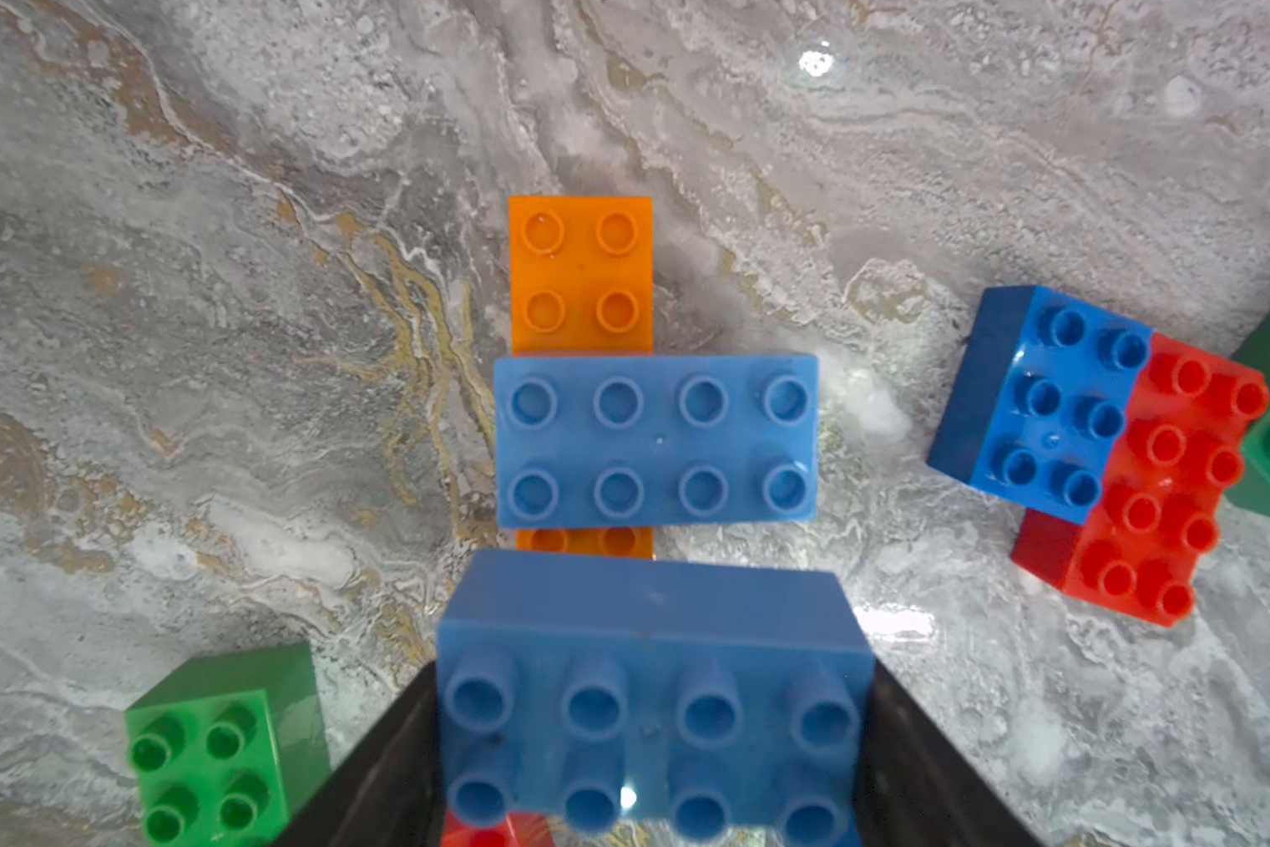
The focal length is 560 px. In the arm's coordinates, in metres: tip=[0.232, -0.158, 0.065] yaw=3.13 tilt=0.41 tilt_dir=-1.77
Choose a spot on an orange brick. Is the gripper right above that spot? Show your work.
Orange brick: at (581, 275)
Where the gripper would land: (651, 680)
Error right in the picture ≈ -0.012 m
Error up in the picture ≈ 0.066 m
Picture right, in the arm's axes = (cos(yaw), sin(yaw)) = (cos(3.13), sin(3.13)) = (-1.000, 0.012)
Picture up, in the arm's axes = (-sin(yaw), cos(yaw)) = (-0.012, -1.000)
Move = error right × picture right + error up × picture up = -0.012 × (-1.000, 0.012) + 0.066 × (-0.012, -1.000) = (0.011, -0.066) m
New position = tip + move = (0.232, -0.158) + (0.011, -0.066) = (0.243, -0.224) m
Length of the move = √(0.011² + (-0.066)²) = 0.067 m
Lined up (within 0.02 m)? 0.067 ≥ 0.02, so no
